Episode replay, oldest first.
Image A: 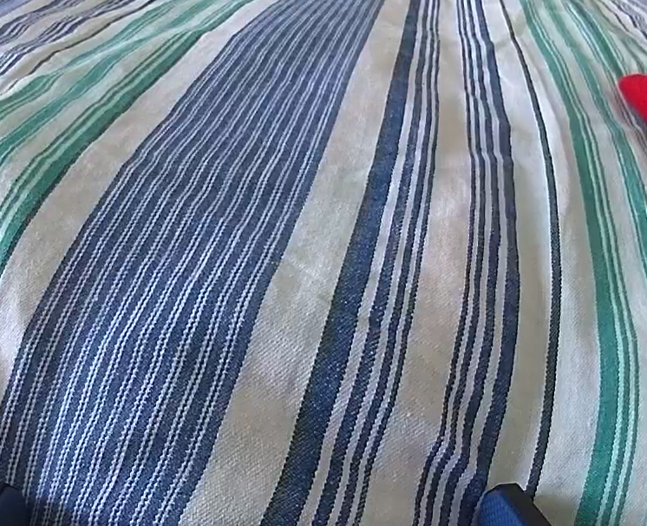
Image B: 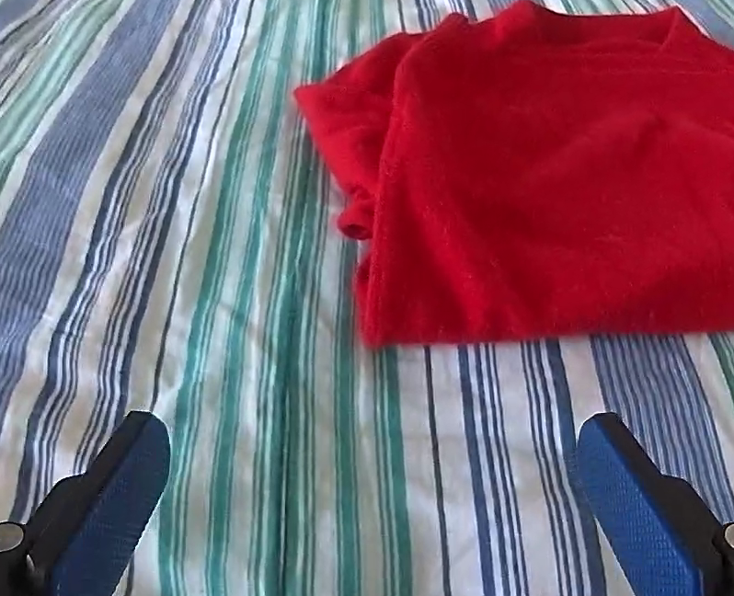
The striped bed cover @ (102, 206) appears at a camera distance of 29.3 cm.
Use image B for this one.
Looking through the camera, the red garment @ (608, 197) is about 26.1 cm away.
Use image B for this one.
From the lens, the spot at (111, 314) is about 25.4 cm away.
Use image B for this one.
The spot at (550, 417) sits 22.5 cm from the camera.
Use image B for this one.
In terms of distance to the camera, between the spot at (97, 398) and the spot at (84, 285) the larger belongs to the spot at (84, 285).
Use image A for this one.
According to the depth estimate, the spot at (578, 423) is 9.9 cm from the camera.
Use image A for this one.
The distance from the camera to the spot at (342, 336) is 10.8 cm.
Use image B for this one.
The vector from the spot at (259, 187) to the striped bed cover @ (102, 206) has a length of 9.2 cm.
